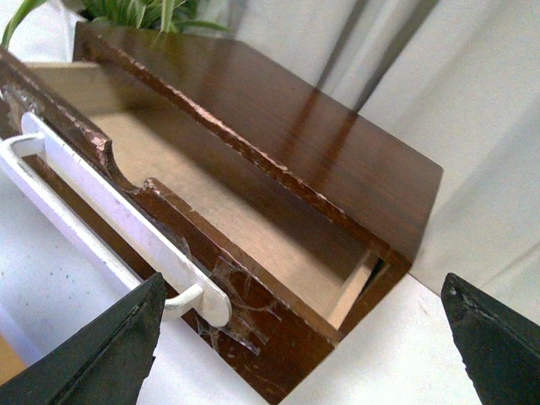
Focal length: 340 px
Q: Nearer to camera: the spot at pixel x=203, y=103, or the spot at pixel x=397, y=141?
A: The spot at pixel x=203, y=103.
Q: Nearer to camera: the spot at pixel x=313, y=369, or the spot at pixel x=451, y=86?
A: The spot at pixel x=313, y=369.
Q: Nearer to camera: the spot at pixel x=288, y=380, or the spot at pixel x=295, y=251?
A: The spot at pixel x=288, y=380.
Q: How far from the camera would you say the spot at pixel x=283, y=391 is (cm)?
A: 19.5 cm.
